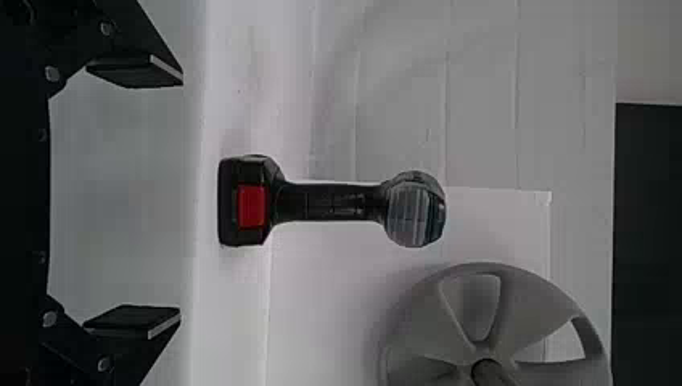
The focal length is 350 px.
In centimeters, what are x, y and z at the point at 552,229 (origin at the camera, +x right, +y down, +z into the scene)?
(68.5, 10.9, 111.2)

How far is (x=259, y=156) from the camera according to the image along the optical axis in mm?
261

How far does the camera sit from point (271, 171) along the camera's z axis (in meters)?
0.248

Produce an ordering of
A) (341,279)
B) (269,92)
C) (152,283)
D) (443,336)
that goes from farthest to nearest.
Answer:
(341,279) > (443,336) > (269,92) > (152,283)

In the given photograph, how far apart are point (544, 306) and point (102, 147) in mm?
488

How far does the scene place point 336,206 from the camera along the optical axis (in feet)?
0.821

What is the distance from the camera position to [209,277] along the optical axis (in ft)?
0.765

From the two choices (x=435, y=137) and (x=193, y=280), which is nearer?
(x=193, y=280)

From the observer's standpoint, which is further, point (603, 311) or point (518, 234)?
point (603, 311)

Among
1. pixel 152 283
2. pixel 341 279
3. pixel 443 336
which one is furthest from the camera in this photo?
pixel 341 279

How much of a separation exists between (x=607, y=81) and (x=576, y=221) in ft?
1.571

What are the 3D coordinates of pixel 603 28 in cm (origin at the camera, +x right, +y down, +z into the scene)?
(88.0, -55.8, 114.7)

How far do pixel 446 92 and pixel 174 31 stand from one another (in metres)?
1.031

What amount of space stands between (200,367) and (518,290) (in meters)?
0.382

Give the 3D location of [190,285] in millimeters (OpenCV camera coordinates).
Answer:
(-90, 54, 208)

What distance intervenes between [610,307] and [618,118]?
631mm

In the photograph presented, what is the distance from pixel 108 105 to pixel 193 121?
52 mm

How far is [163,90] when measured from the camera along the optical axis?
21.0cm

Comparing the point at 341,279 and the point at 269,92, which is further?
the point at 341,279

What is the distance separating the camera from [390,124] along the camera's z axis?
1097 millimetres

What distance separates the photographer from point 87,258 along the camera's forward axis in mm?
206

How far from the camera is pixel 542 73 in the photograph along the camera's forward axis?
1.131 metres

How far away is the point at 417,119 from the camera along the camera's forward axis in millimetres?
1102
